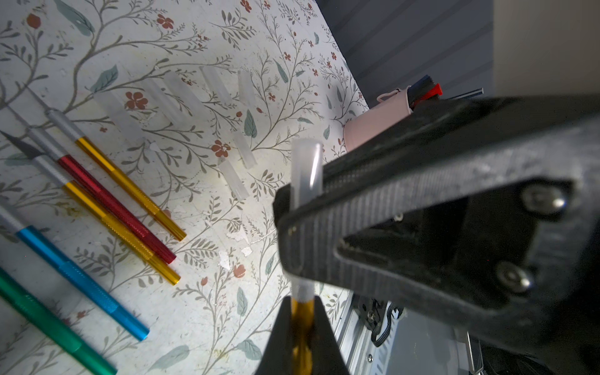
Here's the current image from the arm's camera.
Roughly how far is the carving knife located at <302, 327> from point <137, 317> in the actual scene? Approximately 14.3 centimetres
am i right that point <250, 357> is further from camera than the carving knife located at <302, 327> Yes
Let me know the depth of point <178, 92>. Approximately 19.8 centimetres
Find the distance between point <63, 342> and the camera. Approximately 11.9 centimetres
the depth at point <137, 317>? Approximately 14.6 centimetres
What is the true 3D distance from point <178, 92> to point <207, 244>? Approximately 13.6 centimetres
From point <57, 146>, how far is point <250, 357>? Approximately 21.1 centimetres
